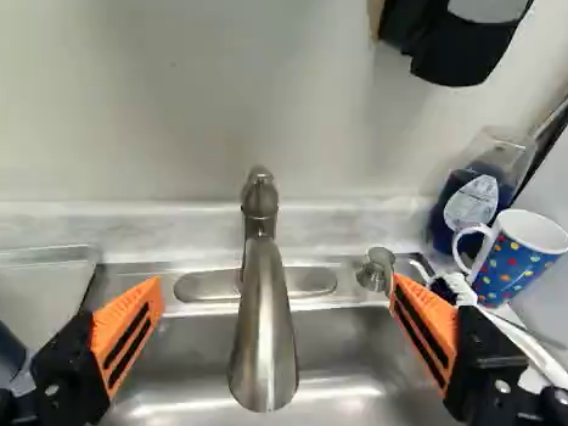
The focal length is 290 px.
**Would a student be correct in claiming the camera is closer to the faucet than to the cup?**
yes

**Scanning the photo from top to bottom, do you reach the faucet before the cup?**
no

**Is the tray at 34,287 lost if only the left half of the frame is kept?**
no

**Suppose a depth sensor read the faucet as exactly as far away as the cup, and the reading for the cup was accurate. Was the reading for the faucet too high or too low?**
too high

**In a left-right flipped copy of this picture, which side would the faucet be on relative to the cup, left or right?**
right

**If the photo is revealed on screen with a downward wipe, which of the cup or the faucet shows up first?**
the cup

